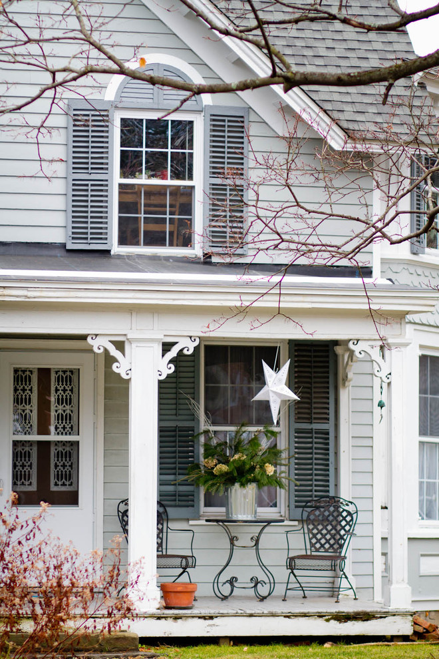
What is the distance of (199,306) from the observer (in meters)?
14.9

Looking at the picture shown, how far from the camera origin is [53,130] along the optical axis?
1735 cm

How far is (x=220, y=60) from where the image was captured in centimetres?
1787

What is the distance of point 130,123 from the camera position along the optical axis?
1776 cm

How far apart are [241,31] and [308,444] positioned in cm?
841

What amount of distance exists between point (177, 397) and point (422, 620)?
3453mm

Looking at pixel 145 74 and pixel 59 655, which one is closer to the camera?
pixel 145 74

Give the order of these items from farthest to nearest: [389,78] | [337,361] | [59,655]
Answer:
[337,361] → [59,655] → [389,78]

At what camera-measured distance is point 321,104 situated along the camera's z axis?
57.2ft

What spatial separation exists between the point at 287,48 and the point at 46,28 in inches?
140

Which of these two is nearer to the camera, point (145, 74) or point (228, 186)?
point (145, 74)

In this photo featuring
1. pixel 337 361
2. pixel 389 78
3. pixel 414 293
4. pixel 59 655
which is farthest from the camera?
pixel 337 361

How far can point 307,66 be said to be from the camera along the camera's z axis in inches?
701

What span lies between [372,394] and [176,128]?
11.8 feet

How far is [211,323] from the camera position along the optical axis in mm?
15173

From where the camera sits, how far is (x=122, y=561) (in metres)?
17.0

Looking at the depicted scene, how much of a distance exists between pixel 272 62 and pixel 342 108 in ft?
28.3

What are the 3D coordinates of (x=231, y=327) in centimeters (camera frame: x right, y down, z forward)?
(11, -2, 1522)

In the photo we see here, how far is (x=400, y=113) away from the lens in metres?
17.8

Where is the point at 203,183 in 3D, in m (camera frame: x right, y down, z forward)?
(-0.17, -1.57, 17.67)

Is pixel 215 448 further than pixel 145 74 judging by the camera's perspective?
Yes

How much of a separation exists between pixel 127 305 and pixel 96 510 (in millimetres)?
3097

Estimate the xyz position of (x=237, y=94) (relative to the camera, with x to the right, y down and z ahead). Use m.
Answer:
(0.19, -2.57, 18.02)
